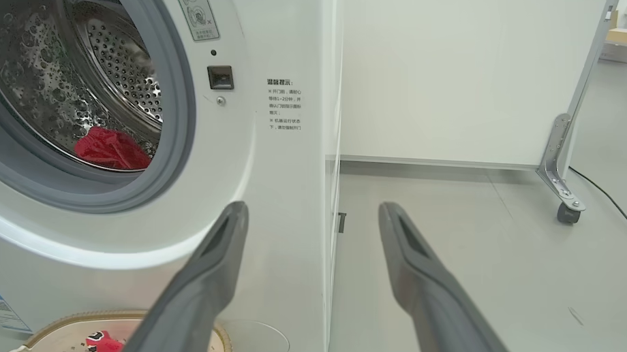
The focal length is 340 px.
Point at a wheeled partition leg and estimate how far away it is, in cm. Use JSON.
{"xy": [571, 208], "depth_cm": 76.1}
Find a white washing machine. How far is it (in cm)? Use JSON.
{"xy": [159, 39], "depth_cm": 27.1}
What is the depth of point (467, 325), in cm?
6.5
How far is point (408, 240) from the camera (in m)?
0.088
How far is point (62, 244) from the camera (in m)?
0.428
